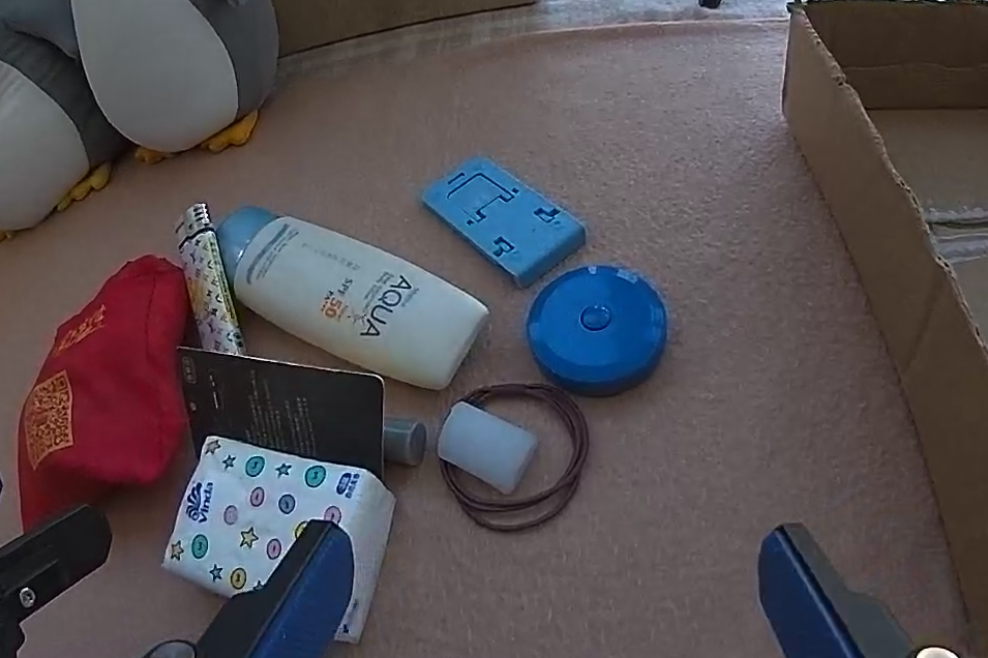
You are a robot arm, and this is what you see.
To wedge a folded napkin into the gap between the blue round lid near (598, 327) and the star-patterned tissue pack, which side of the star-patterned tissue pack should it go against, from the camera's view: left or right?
Right.
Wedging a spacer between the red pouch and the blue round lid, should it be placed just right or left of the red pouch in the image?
Right.
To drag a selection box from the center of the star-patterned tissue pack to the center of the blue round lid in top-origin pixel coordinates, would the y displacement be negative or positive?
Negative.
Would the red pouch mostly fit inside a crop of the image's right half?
No.
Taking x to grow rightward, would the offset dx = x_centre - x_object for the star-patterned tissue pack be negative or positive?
Positive.
